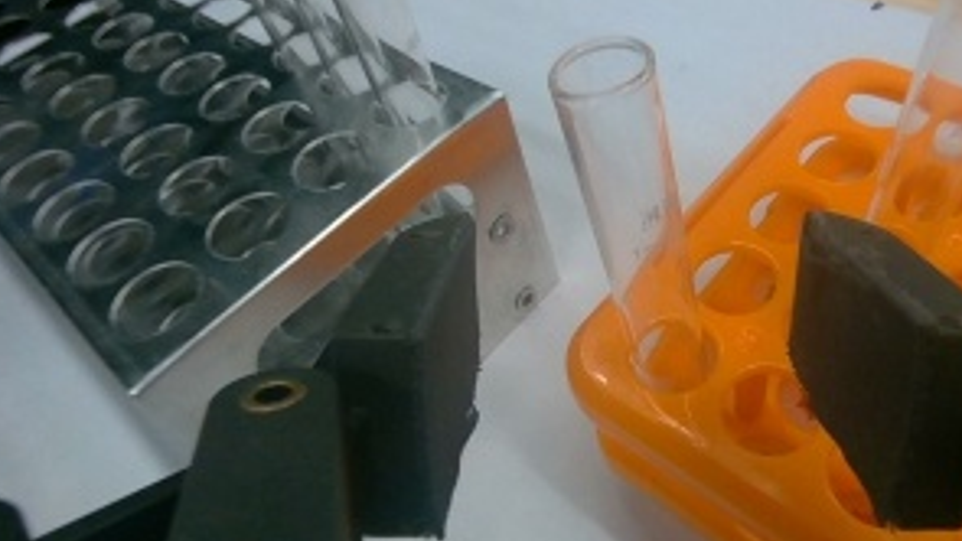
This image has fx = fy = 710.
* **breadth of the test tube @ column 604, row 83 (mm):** 14
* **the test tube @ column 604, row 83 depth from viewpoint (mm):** 99
